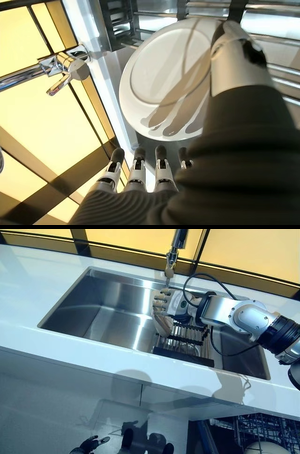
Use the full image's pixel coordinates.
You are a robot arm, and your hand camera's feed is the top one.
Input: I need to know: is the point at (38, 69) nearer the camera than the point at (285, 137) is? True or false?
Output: False.
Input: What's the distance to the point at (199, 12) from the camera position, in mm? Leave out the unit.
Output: 225
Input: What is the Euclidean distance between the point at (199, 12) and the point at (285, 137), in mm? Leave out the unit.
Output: 245
